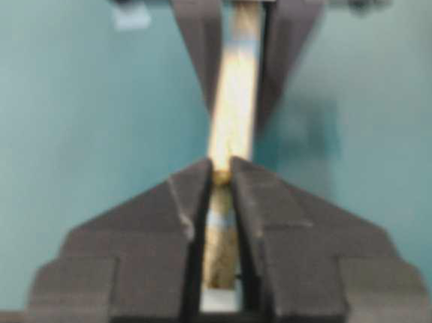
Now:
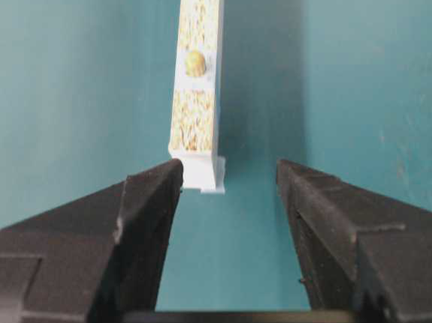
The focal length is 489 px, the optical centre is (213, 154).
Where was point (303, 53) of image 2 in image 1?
[347, 162]
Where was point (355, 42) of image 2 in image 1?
[404, 152]
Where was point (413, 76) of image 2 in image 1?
out of view
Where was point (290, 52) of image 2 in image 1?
[332, 161]
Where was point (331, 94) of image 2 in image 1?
[380, 204]
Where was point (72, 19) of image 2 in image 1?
[109, 129]
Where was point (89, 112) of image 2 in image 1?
hidden
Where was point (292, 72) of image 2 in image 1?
[335, 180]
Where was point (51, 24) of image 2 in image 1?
[88, 133]
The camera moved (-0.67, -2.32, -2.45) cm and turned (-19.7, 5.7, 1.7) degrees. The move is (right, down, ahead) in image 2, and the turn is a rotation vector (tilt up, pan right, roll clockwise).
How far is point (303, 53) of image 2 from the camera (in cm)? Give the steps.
Same point in image 1: (347, 162)
Lens distortion: small
Corrected for the turn = (347, 162) rotated by (19.7, -5.7, -1.7) degrees = (299, -14)
Disparity in y = -14 - 53 = -67 px
Pixels from centre = -14 - 154 = -168 px
Depth = (focal length · move down - pixels from centre · move ahead) / disparity = (489 · (-2.32) - (-168) · (-2.45)) / (-67) = (-1134.48 - 411.6) / (-67) = -1546.08 / (-67) = 23.1 cm
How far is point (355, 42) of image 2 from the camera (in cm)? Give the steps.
Same point in image 1: (404, 152)
Lens distortion: small
Corrected for the turn = (404, 152) rotated by (19.7, -5.7, -1.7) degrees = (357, -26)
Disparity in y = -26 - 42 = -68 px
Pixels from centre = -26 - 154 = -180 px
Depth = (focal length · move down - pixels from centre · move ahead) / disparity = (489 · (-2.32) - (-180) · (-2.45)) / (-68) = (-1134.48 - 441) / (-68) = -1575.48 / (-68) = 23.2 cm
